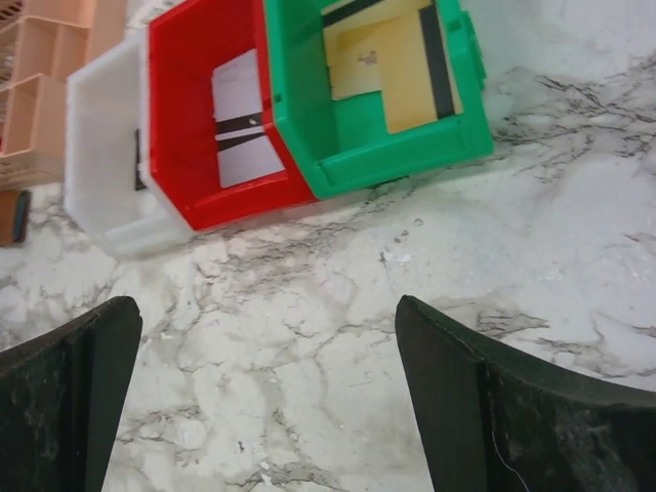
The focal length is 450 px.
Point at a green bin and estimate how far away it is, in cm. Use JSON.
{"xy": [350, 156], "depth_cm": 29.1}
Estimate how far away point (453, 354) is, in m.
0.098
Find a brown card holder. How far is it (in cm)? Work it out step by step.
Position in the image: (5, 204)
Endpoints: (0, 247), (7, 190)
Apparent span = sqrt((7 - 0)^2 + (247 - 190)^2) = 57 px
Actual span: about 7.8 cm
Distance = focal length * actual span / apparent span = 450 * 7.8 / 57 = 61.6 cm
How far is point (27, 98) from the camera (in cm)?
49.5
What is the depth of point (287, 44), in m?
0.300
